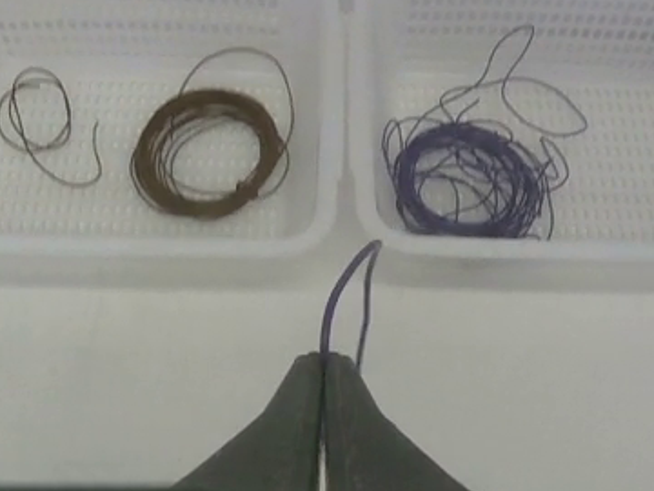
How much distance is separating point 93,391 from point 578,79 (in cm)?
51.9

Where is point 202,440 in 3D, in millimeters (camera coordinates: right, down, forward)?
(-93, 146, 532)

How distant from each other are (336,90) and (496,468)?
1.016 ft

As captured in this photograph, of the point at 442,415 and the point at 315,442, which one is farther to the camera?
the point at 442,415

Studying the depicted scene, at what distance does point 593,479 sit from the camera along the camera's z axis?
528 millimetres

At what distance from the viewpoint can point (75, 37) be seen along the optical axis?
652 mm

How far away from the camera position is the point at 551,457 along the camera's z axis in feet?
1.754

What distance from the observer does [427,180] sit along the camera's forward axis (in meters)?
0.625

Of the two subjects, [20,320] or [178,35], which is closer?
[20,320]

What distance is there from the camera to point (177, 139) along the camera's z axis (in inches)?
25.07

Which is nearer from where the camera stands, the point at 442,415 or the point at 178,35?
the point at 442,415

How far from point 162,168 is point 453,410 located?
0.316 m

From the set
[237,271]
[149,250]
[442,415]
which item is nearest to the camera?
[149,250]

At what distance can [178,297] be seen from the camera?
22.94 inches

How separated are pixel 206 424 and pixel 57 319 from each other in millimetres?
150

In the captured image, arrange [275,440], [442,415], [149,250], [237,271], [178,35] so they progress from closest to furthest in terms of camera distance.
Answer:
[275,440] < [149,250] < [442,415] < [237,271] < [178,35]

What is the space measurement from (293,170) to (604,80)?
1.034 ft

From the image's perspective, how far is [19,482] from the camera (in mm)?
514

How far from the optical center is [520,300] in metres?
0.591

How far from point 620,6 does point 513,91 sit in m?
0.113

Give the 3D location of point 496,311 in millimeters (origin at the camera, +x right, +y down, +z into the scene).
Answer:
(141, 53, 586)

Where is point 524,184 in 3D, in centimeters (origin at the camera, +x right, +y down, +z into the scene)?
(17.2, -5.4, 62.2)

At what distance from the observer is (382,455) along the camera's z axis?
9.1 cm
